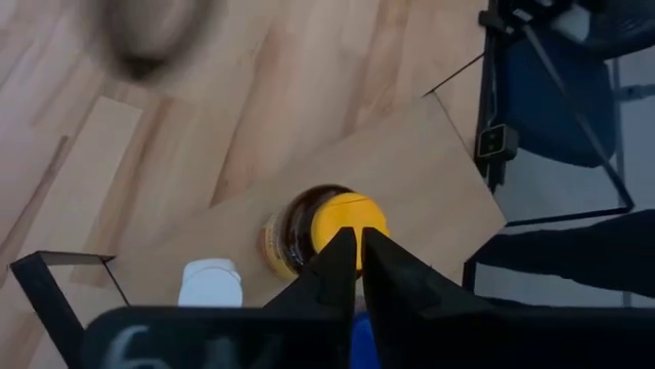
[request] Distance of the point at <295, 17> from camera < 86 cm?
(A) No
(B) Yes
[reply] B
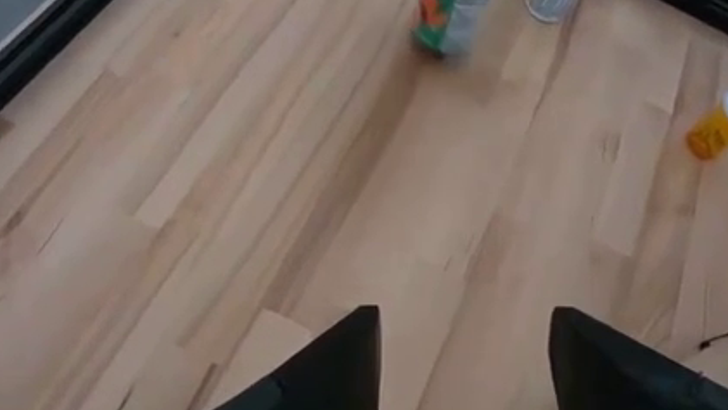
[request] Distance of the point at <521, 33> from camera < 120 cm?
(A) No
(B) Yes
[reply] B
